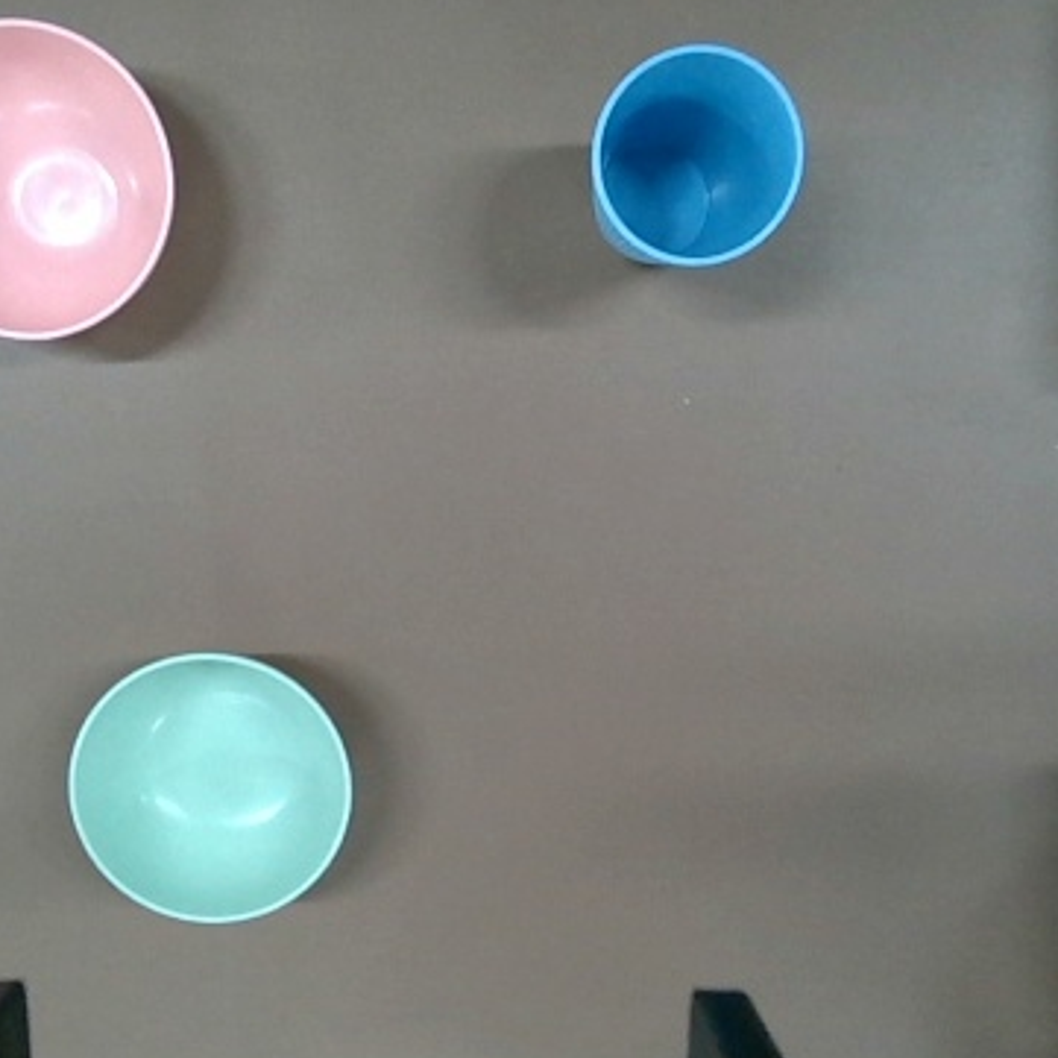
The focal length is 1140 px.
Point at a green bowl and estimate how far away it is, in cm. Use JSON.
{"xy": [212, 772], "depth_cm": 59.1}
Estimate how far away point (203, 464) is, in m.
0.569
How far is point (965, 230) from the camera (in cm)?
54.7
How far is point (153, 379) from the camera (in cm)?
56.2
